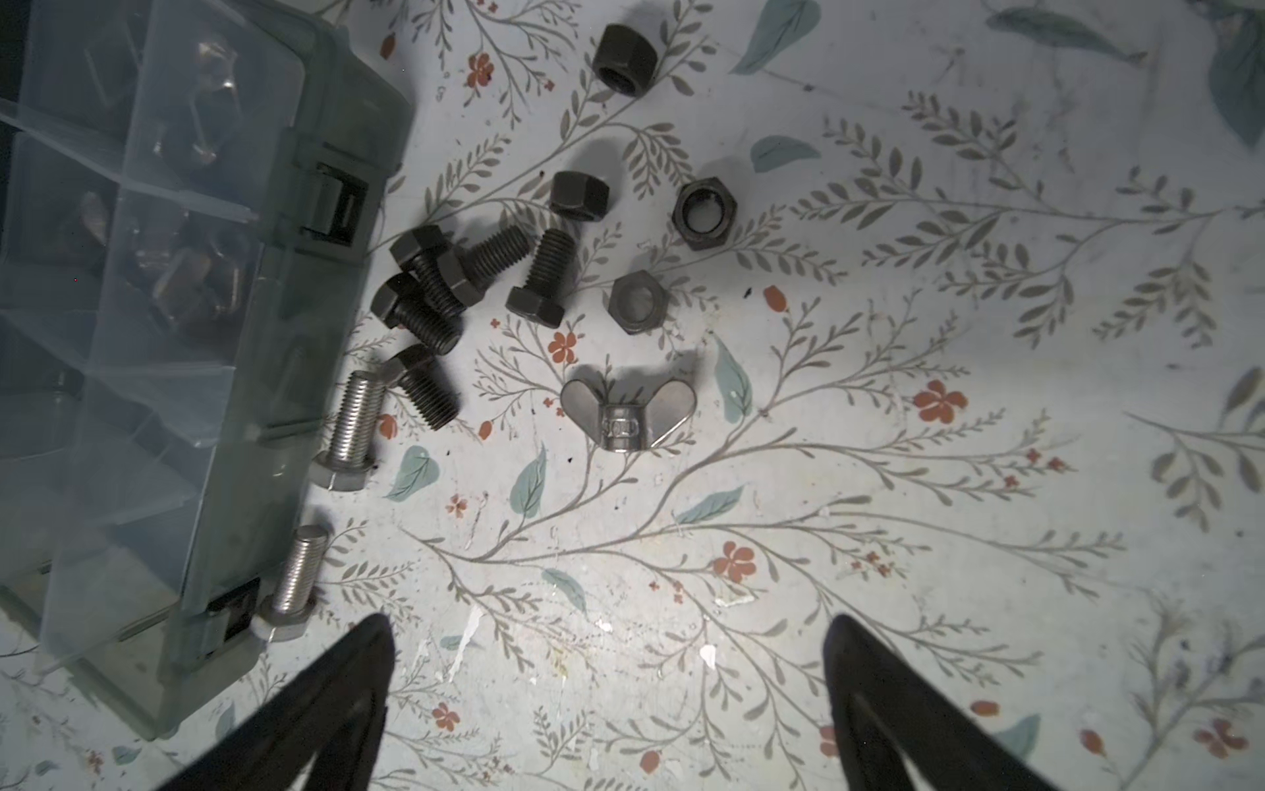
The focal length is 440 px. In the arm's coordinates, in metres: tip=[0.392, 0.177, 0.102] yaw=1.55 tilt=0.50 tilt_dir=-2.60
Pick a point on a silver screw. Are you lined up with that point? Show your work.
Silver screw: pixel (340, 468)
Where the gripper would land: (667, 507)
Gap right in the image: about -0.144 m
Gap up in the image: about 0.011 m
Image right, in the arm's axes = (cos(yaw), sin(yaw)) = (cos(1.55), sin(1.55)) = (0.021, 1.000)
Image up, in the arm's axes = (-sin(yaw), cos(yaw)) = (-1.000, 0.021)
Move = gap right * image right + gap up * image up = -0.144 * (0.021, 1.000) + 0.011 * (-1.000, 0.021) = (-0.014, -0.144) m
Goal = tip + move = (0.392, 0.177) + (-0.014, -0.144) = (0.378, 0.033) m
Length of the move = sqrt((-0.014)^2 + (-0.144)^2) = 0.145 m
Lined up (within 0.02 m)? 0.145 >= 0.02, so no
